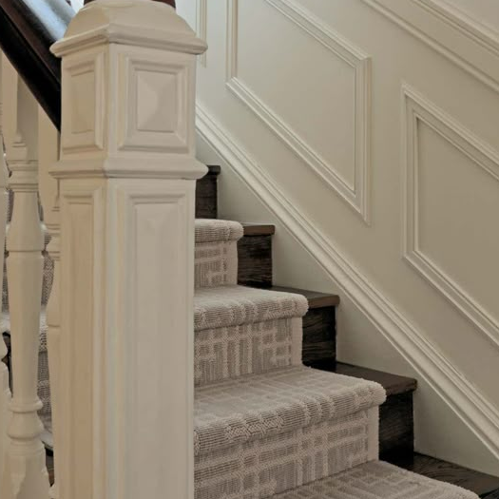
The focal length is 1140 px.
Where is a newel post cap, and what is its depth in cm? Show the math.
Pixel: (128, 28)
Endpoints: (68, 26), (203, 40)
Span in pixels = sqrt((203 - 68)^2 + (40 - 26)^2) = 136 px
Real span ≈ 18.1 cm
Depth = focal length * real span / span in pixels = 1140 * 18.1 / 136 = 151.7 cm
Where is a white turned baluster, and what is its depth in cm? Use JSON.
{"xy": [26, 367], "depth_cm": 168.9}
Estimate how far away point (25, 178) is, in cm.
170.1
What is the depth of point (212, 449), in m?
2.168
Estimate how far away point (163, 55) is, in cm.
152.8
